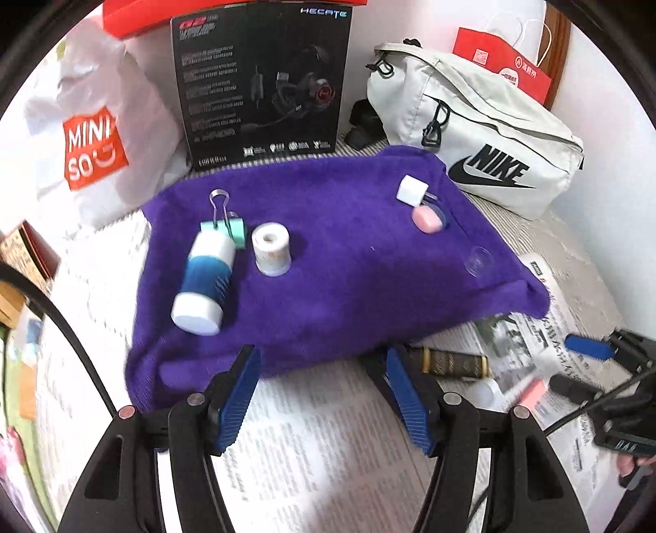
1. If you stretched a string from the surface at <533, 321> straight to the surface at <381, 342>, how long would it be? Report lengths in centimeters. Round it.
Around 19 centimeters.
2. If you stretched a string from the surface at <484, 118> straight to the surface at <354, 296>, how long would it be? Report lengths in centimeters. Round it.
Around 30 centimeters.
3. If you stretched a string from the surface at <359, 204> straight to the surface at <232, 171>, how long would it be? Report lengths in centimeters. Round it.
Around 14 centimeters.
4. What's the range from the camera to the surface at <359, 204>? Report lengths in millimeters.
Around 265 millimeters.
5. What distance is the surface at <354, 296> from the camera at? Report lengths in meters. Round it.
Around 0.20 meters.
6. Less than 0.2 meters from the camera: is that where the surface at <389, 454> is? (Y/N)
Y.
